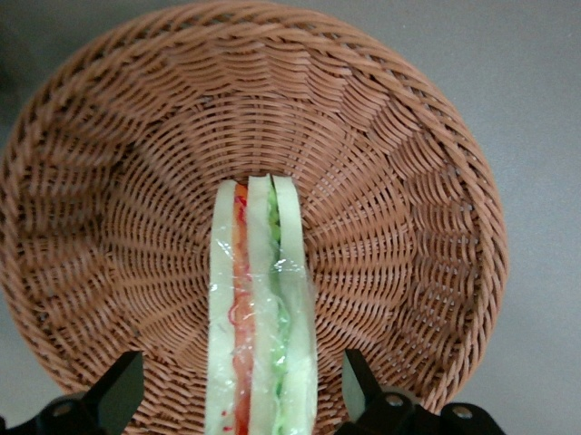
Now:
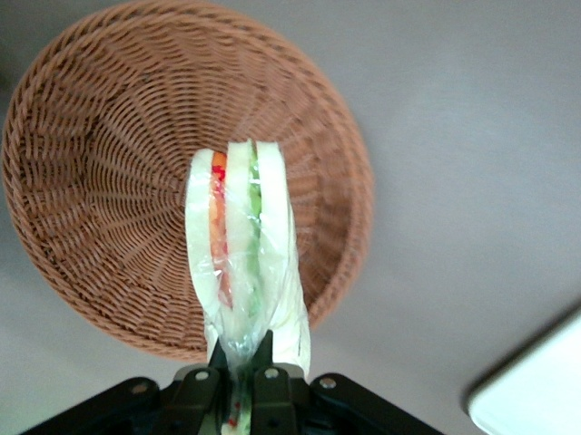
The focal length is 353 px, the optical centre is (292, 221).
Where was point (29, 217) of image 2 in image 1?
[22, 273]
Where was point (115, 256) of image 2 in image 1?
[129, 320]
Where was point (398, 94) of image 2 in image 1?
[531, 160]
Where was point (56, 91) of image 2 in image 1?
[86, 110]
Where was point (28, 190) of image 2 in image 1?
[26, 236]
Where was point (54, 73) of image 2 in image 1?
[87, 87]
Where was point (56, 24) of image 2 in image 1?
[92, 16]
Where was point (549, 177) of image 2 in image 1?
out of view
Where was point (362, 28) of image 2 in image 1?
[502, 72]
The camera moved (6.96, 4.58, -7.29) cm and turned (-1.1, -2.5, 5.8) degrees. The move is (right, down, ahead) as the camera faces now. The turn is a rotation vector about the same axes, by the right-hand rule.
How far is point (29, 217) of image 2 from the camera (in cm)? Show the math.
In image 1: (22, 273)
Lens distortion: small
Without the rotation = (22, 273) rotated by (1.1, 2.5, -5.8) degrees = (52, 290)
Disparity in y = 290 - 217 = 73 px
Pixels from centre = 290 - 221 = 69 px
Depth = (focal length * move down - pixels from centre * move ahead) / disparity = (353 * 4.58 - 69 * (-7.29)) / 73 = (1616.74 - (-503.01)) / 73 = 2119.75 / 73 = 29.0 cm
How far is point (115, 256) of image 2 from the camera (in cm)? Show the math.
In image 1: (129, 320)
Lens distortion: small
Without the rotation = (129, 320) rotated by (1.1, 2.5, -5.8) degrees = (158, 326)
Disparity in y = 326 - 256 = 70 px
Pixels from centre = 326 - 221 = 105 px
Depth = (focal length * move down - pixels from centre * move ahead) / disparity = (353 * 4.58 - 105 * (-7.29)) / 70 = (1616.74 - (-765.45)) / 70 = 2382.19 / 70 = 34.0 cm
